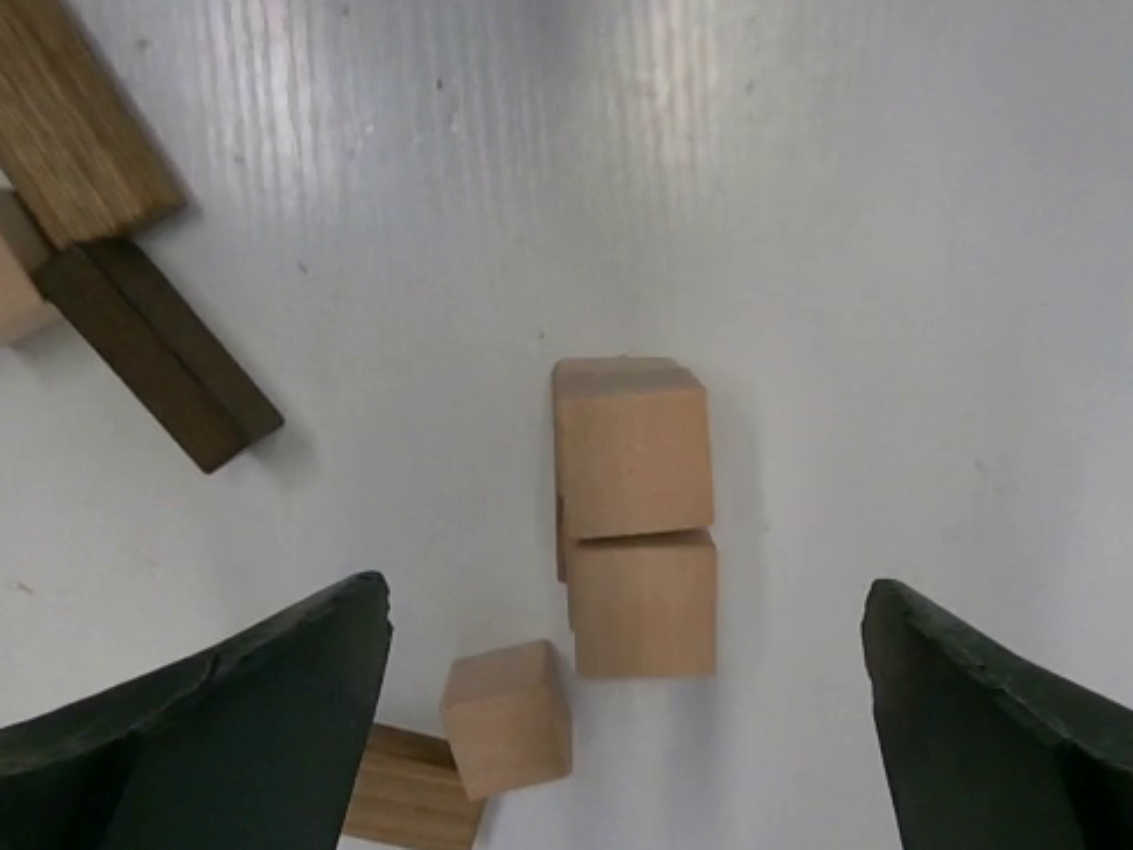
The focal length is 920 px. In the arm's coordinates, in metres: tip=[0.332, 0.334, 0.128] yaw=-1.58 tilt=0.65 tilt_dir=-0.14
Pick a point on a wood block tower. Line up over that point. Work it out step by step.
Wood block tower: at (638, 465)
Going straight down, the gripper lands at: (612, 529)
Error right in the picture ≈ 0.006 m
Error up in the picture ≈ 0.013 m
Picture right, in the arm's axes = (cos(yaw), sin(yaw)) = (cos(-1.58), sin(-1.58)) = (-0.009, -1.000)
Picture up, in the arm's axes = (-sin(yaw), cos(yaw)) = (1.000, -0.009)
Move = error right × picture right + error up × picture up = 0.006 × (-0.009, -1.000) + 0.013 × (1.000, -0.009) = (0.013, -0.006) m
Goal = tip + move = (0.332, 0.334) + (0.013, -0.006) = (0.345, 0.328) m
Distance to move = √(0.013² + (-0.006)²) = 0.014 m
Lined up to begin with (within 0.02 m)? 0.014 < 0.02, so yes
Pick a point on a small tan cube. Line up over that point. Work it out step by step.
Small tan cube: at (510, 720)
Going straight down, the gripper lands at: (612, 529)
Error right in the picture ≈ -0.026 m
Error up in the picture ≈ -0.066 m
Picture right, in the arm's axes = (cos(yaw), sin(yaw)) = (cos(-1.58), sin(-1.58)) = (-0.009, -1.000)
Picture up, in the arm's axes = (-sin(yaw), cos(yaw)) = (1.000, -0.009)
Move = error right × picture right + error up × picture up = -0.026 × (-0.009, -1.000) + (-0.066) × (1.000, -0.009) = (-0.066, 0.027) m
Goal = tip + move = (0.332, 0.334) + (-0.066, 0.027) = (0.266, 0.361) m
Distance to move = √((-0.066)² + 0.027²) = 0.071 m
Lined up to begin with (within 0.02 m)? 0.071 ≥ 0.02, so no
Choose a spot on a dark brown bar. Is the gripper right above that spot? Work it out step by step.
Dark brown bar: at (155, 353)
Going straight down, the gripper lands at: (612, 529)
Error right in the picture ≈ -0.105 m
Error up in the picture ≈ 0.033 m
Picture right, in the arm's axes = (cos(yaw), sin(yaw)) = (cos(-1.58), sin(-1.58)) = (-0.009, -1.000)
Picture up, in the arm's axes = (-sin(yaw), cos(yaw)) = (1.000, -0.009)
Move = error right × picture right + error up × picture up = -0.105 × (-0.009, -1.000) + 0.033 × (1.000, -0.009) = (0.034, 0.105) m
Goal = tip + move = (0.332, 0.334) + (0.034, 0.105) = (0.366, 0.439) m
Distance to move = √(0.034² + 0.105²) = 0.110 m
Lined up (within 0.02 m)? 0.110 ≥ 0.02, so no
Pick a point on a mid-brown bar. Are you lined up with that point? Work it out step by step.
Mid-brown bar: at (43, 73)
Going straight down, the gripper lands at: (612, 529)
Error right in the picture ≈ -0.129 m
Error up in the picture ≈ 0.097 m
Picture right, in the arm's axes = (cos(yaw), sin(yaw)) = (cos(-1.58), sin(-1.58)) = (-0.009, -1.000)
Picture up, in the arm's axes = (-sin(yaw), cos(yaw)) = (1.000, -0.009)
Move = error right × picture right + error up × picture up = -0.129 × (-0.009, -1.000) + 0.097 × (1.000, -0.009) = (0.098, 0.128) m
Goal = tip + move = (0.332, 0.334) + (0.098, 0.128) = (0.430, 0.462) m
Distance to move = √(0.098² + 0.128²) = 0.161 m
Lined up (within 0.02 m)? 0.161 ≥ 0.02, so no
